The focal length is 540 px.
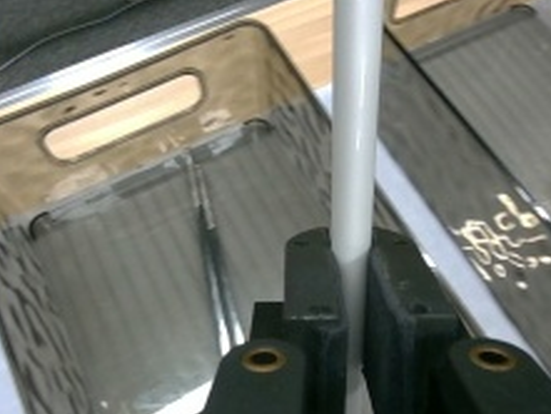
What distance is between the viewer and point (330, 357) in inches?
2.95

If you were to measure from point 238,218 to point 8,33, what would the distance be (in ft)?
4.098

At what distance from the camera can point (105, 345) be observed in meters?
0.269

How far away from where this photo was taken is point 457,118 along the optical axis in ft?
0.776

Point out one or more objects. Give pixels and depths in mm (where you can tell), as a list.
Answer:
- thin dark metal utensil (210, 245): 291 mm
- stick (357, 96)

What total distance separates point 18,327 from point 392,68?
8.05 inches

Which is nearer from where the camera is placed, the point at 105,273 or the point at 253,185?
the point at 105,273

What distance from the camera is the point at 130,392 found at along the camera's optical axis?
0.258 metres

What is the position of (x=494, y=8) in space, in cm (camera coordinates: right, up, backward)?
(14.6, 13.2, -35.9)

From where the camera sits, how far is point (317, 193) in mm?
297

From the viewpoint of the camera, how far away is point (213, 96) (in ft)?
0.976

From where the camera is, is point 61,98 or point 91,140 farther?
point 91,140

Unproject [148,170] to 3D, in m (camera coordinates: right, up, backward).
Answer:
(-0.073, 0.021, -0.317)

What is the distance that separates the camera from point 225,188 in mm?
309

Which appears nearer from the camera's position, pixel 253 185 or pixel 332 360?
pixel 332 360

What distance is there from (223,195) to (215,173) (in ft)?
0.052

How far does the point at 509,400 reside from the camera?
2.31 inches

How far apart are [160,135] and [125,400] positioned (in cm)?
14.0
